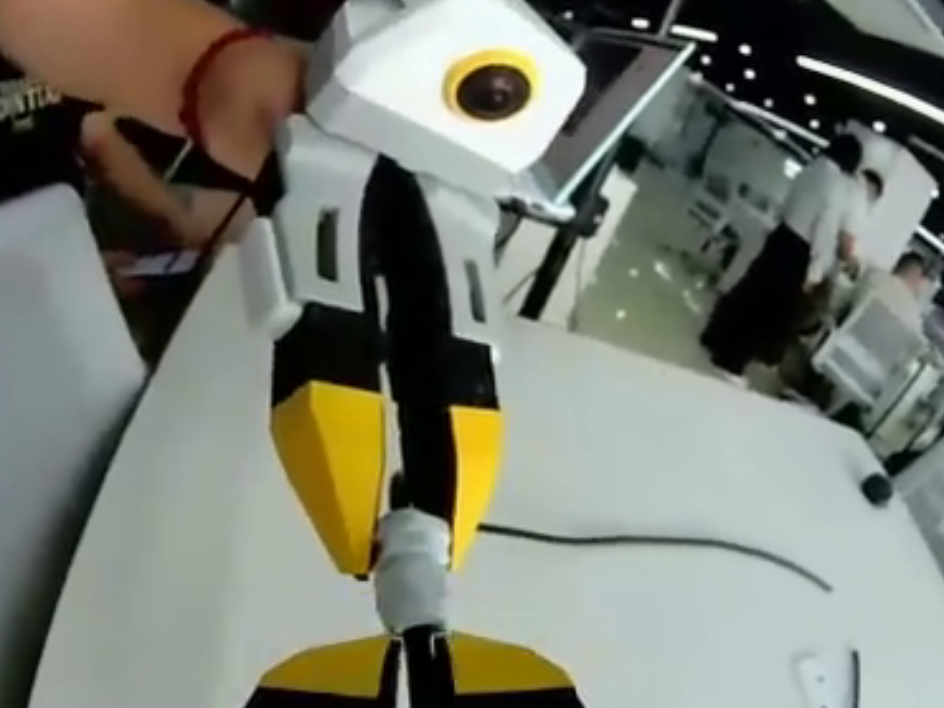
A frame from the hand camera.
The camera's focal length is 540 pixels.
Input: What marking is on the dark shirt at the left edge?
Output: Pale, partly visible lettering
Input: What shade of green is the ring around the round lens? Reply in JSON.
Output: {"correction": "The ring is not green", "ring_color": "yellow"}
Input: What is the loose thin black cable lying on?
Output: The thin black cable is lying on the white table.
Input: Measure the width of the gland @ column 412, row 569 from the image.
Output: Edge to edge, the gland @ column 412, row 569 spans 18 mm.
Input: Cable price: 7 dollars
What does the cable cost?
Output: 7 dollars
